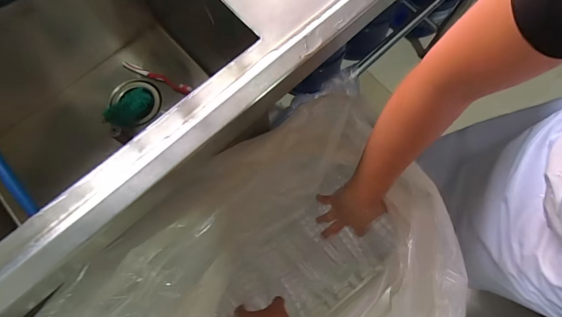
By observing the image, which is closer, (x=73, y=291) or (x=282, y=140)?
(x=73, y=291)

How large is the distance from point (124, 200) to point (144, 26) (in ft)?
2.032

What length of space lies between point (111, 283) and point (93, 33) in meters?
0.614

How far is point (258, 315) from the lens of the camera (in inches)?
19.18

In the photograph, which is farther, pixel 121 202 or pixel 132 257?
pixel 132 257

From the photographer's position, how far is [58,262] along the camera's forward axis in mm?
318

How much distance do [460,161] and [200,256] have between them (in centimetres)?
71.1

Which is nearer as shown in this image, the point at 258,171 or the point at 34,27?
the point at 258,171

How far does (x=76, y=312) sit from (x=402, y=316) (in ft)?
1.386

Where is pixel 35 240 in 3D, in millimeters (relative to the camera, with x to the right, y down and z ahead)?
(-242, 80, 316)

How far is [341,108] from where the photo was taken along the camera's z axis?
0.519m

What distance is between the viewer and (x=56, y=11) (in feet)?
2.207

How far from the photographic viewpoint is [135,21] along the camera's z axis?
0.776 metres

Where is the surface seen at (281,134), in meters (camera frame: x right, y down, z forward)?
(0.000, -0.040, 0.533)

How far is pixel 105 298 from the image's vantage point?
375 millimetres

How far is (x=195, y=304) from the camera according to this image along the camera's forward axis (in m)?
0.426

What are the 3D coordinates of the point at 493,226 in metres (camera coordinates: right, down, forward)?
(0.362, 0.115, 0.546)

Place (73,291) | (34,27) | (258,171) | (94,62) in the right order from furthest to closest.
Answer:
(94,62)
(34,27)
(258,171)
(73,291)

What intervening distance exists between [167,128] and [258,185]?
193mm

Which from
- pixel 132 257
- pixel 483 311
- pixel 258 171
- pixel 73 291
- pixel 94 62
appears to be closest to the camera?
pixel 73 291

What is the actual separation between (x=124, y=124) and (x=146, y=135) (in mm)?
434

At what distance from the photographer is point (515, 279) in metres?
0.502

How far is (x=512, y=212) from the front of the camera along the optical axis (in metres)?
0.527
